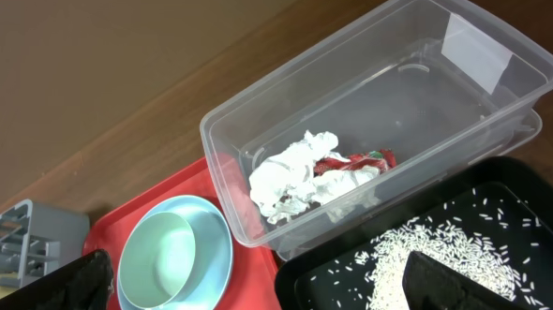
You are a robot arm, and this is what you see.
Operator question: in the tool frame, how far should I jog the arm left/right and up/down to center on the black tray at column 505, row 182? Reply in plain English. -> Move 25.0 centimetres to the right and 8.2 centimetres down.
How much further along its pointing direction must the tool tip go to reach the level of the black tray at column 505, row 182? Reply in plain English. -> The black tray at column 505, row 182 is 19.6 centimetres ahead.
